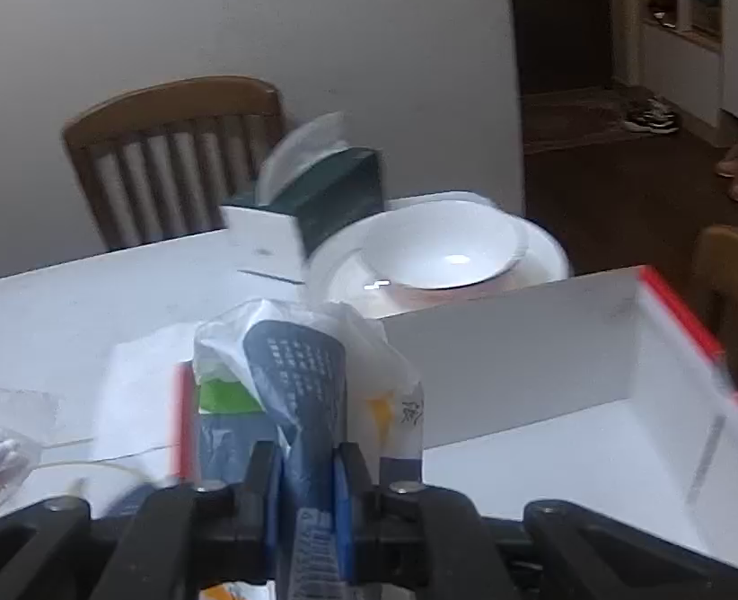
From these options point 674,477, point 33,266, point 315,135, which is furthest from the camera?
point 33,266

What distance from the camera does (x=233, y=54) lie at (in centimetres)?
121.5

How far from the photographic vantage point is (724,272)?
0.56 m

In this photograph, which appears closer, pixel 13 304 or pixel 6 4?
pixel 13 304

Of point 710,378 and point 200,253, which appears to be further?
point 200,253

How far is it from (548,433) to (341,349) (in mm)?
308

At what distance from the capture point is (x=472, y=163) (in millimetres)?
1434

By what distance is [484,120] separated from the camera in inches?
54.44

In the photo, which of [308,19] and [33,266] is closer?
[308,19]

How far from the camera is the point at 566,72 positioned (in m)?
2.97

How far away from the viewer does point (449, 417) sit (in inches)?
16.25

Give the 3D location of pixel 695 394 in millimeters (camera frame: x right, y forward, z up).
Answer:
(180, 334, -51)

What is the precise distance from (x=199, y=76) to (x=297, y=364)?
3.974ft

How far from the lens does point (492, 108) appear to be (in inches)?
53.95

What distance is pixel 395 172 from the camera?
1.41 meters

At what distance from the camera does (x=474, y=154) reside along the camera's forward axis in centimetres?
142.5

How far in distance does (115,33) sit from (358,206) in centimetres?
80.1

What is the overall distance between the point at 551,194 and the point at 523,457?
201.9 centimetres

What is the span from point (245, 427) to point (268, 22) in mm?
1202

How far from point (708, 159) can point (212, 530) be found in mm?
2731

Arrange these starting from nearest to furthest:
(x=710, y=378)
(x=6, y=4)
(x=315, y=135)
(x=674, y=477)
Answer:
1. (x=710, y=378)
2. (x=674, y=477)
3. (x=315, y=135)
4. (x=6, y=4)

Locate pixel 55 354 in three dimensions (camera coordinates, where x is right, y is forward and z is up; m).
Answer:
(-0.290, 0.572, -0.051)

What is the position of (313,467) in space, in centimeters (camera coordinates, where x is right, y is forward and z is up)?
(-1.1, 12.9, -3.3)
